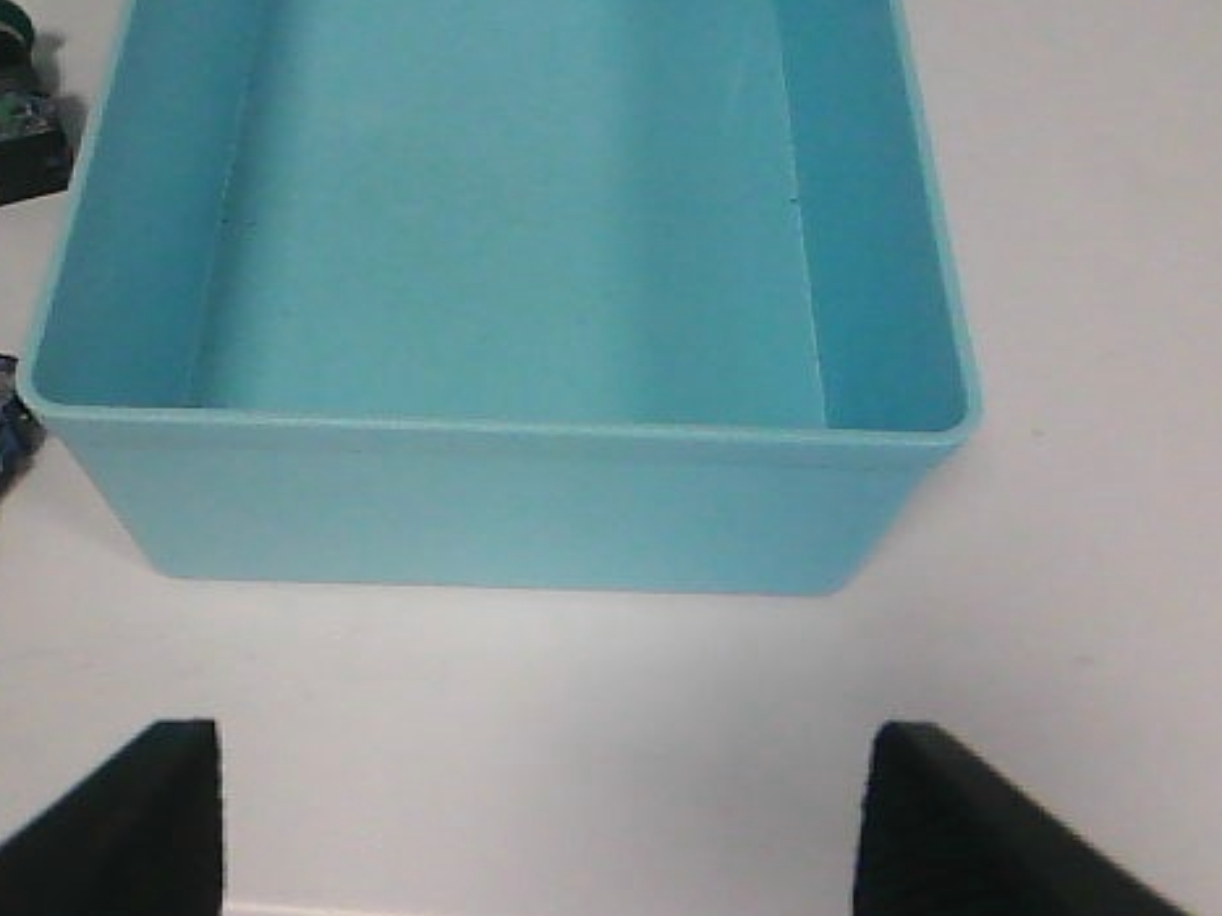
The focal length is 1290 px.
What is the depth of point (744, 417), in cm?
44.1
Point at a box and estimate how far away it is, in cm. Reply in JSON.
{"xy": [506, 244], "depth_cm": 47.7}
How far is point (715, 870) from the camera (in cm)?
36.4
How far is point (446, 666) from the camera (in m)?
0.394
